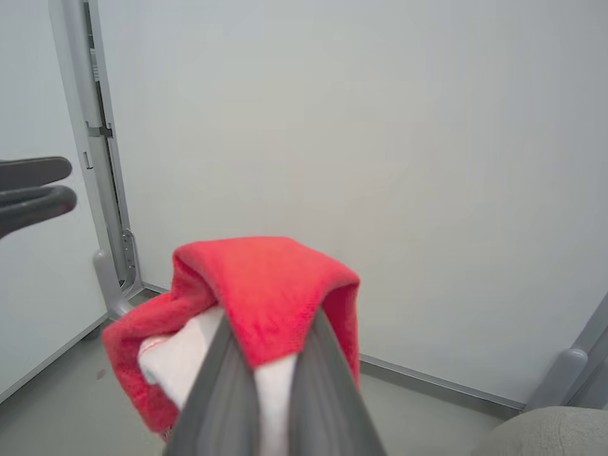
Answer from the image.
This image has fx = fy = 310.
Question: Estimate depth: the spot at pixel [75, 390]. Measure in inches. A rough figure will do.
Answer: Looks like 24in.

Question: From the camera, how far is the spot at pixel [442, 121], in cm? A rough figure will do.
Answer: It's 50cm away.

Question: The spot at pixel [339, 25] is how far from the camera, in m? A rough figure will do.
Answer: 0.47m from the camera.

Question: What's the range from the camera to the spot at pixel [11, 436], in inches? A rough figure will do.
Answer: 20in.

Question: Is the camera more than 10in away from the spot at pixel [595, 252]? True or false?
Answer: True.

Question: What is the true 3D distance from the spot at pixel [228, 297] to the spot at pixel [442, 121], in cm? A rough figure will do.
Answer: I get 51cm.

